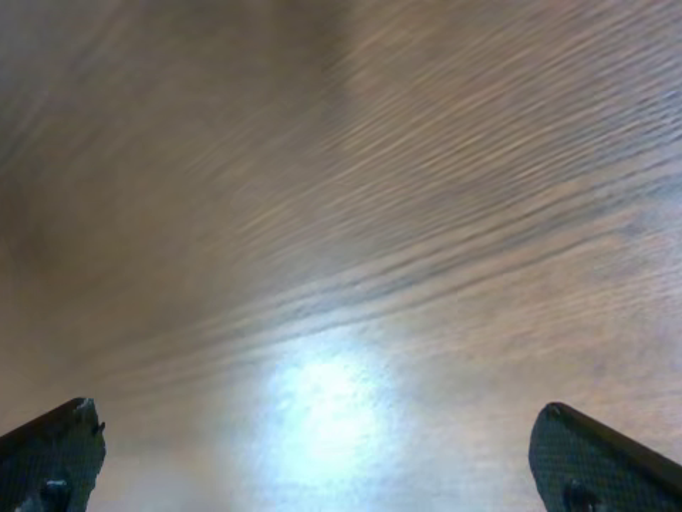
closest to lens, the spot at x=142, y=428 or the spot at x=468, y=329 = the spot at x=468, y=329
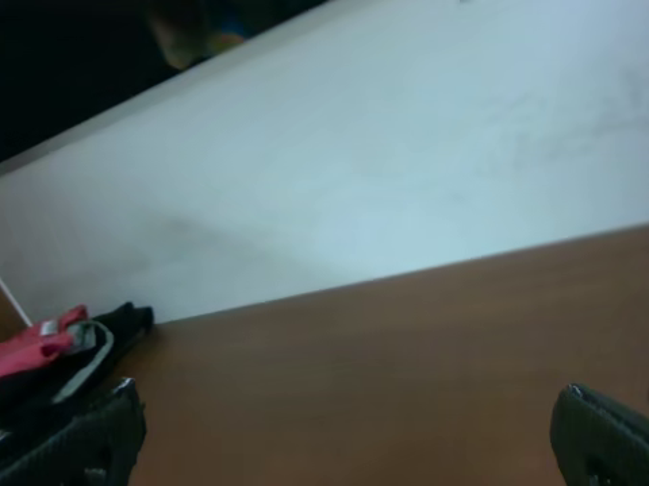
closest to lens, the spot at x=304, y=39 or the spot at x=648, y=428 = the spot at x=648, y=428
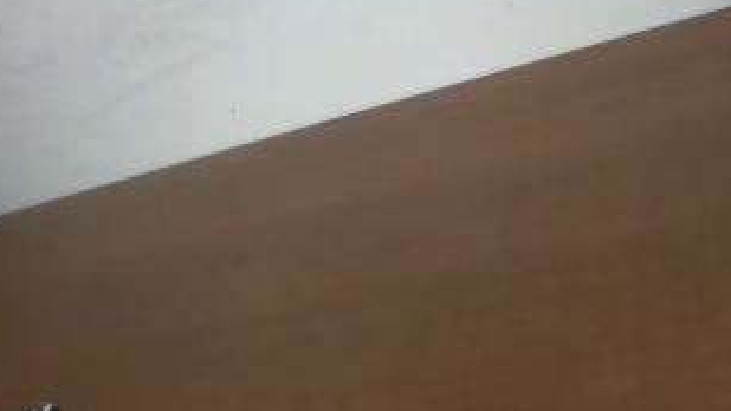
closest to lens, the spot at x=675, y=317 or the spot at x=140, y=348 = the spot at x=675, y=317
